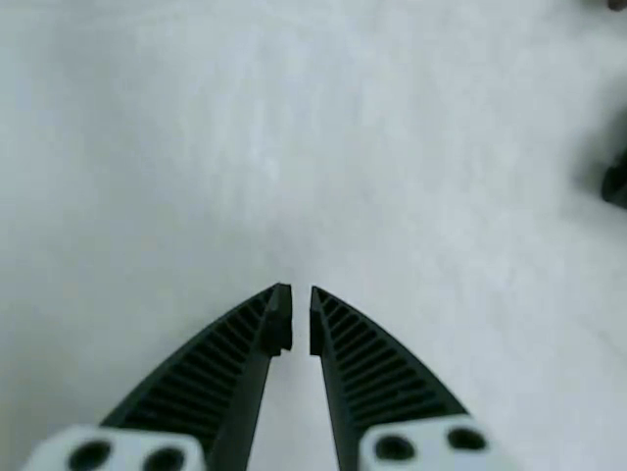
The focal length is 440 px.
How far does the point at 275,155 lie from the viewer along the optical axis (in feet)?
0.457

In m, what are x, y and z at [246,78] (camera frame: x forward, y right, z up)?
(0.140, -0.021, 0.049)

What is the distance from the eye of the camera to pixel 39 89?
0.150m

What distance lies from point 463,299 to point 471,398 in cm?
2.9

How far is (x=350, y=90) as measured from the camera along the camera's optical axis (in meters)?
0.136

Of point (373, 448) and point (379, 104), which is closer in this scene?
point (373, 448)

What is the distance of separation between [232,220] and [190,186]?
1.8 cm

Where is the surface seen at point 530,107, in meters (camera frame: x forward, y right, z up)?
(0.129, 0.063, 0.037)

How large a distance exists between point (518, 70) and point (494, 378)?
9.0 cm

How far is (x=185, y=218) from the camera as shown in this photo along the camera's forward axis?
143 millimetres

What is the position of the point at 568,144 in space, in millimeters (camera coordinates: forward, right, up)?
(128, 73, 26)

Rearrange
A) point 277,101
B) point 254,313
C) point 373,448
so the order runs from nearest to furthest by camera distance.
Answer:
point 373,448 < point 254,313 < point 277,101

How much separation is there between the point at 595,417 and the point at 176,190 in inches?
5.62

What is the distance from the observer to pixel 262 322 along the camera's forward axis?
112 millimetres

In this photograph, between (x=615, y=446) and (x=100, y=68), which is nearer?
(x=615, y=446)

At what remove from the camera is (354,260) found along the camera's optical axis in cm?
13.6

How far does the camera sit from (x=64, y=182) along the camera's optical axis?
0.149 meters

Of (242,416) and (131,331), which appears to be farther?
(131,331)

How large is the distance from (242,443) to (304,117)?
9.3 cm

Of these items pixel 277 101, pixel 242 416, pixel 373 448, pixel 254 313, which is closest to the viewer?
pixel 373 448

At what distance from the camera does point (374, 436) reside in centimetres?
7.4

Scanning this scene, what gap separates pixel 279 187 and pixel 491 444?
92 millimetres

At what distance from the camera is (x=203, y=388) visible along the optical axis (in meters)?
0.091
